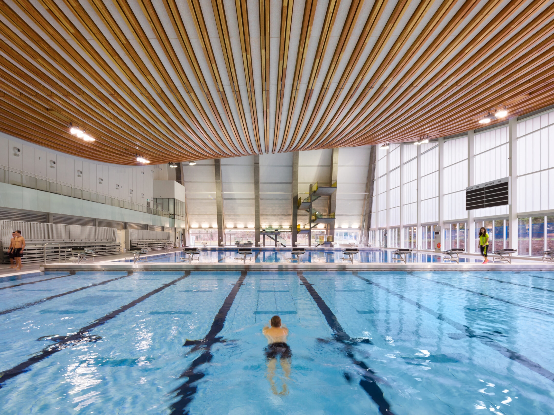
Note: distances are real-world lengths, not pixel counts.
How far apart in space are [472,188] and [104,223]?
63.9 ft

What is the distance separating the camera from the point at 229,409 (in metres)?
2.80

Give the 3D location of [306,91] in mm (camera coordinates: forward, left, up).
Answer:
(7132, -663, 2656)

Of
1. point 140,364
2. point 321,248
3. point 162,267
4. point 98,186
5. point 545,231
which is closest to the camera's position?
point 140,364

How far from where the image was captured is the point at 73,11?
13.3 ft

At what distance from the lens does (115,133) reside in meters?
9.62

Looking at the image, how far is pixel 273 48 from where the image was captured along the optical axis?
17.4 ft

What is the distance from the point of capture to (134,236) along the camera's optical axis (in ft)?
62.1

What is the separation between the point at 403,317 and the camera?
16.7 feet

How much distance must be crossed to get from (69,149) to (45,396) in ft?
36.8

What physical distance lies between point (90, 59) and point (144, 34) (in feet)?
4.39

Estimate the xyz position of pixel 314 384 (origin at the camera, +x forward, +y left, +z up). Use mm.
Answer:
(3166, -381, -1793)

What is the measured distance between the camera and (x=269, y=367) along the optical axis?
3.57 metres

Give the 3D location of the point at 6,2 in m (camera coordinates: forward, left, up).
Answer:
(3.88, 3.31, 2.52)

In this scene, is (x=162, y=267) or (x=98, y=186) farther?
(x=98, y=186)

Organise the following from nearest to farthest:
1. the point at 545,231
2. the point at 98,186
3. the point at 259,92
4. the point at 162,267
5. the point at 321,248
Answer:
the point at 259,92 < the point at 162,267 < the point at 545,231 < the point at 98,186 < the point at 321,248

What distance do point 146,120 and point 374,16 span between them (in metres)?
6.49

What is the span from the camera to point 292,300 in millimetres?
6247

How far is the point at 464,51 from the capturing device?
533 centimetres

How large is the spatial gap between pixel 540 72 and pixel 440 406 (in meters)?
6.99

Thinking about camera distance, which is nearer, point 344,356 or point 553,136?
point 344,356

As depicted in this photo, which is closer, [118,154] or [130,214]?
[118,154]

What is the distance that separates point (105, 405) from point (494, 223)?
1656cm
